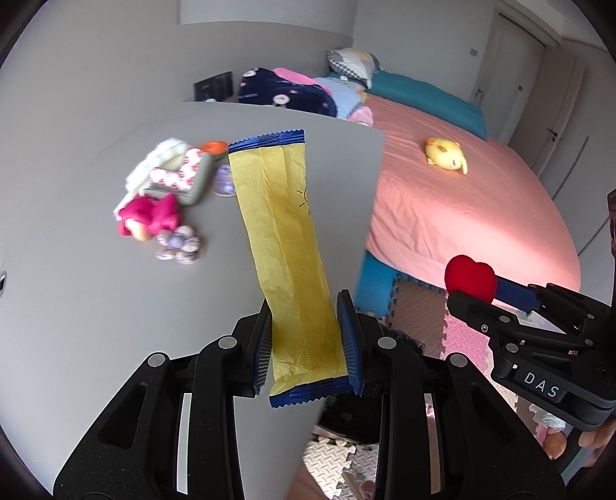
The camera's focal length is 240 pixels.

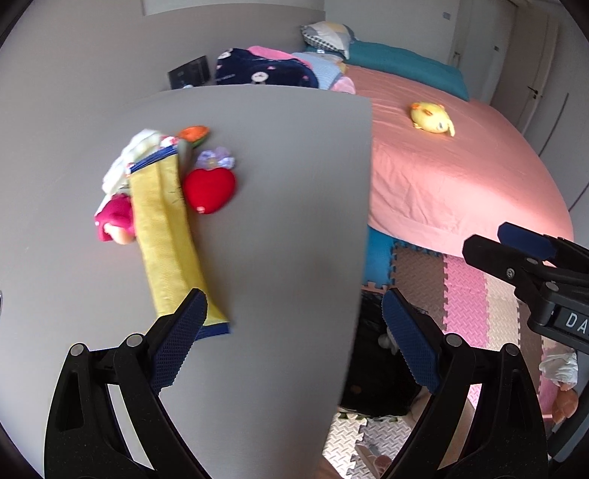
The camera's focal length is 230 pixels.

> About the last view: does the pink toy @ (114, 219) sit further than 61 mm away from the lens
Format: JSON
{"estimate": true}
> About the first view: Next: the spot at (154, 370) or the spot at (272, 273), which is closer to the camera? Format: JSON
{"estimate": "spot at (154, 370)"}
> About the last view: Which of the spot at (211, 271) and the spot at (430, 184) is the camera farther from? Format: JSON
{"estimate": "spot at (430, 184)"}
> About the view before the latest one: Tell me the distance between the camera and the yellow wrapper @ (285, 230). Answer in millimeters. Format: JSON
{"estimate_mm": 107}
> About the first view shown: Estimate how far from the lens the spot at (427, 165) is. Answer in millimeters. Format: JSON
{"estimate_mm": 890}
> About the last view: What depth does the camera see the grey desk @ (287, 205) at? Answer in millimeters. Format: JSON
{"estimate_mm": 196}
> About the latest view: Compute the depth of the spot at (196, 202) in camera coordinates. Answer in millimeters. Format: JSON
{"estimate_mm": 175}
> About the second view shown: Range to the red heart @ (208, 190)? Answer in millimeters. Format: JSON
{"estimate_mm": 179}
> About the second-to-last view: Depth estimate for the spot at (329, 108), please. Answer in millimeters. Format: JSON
{"estimate_mm": 574}
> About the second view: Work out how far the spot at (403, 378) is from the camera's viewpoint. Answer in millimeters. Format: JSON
{"estimate_mm": 619}
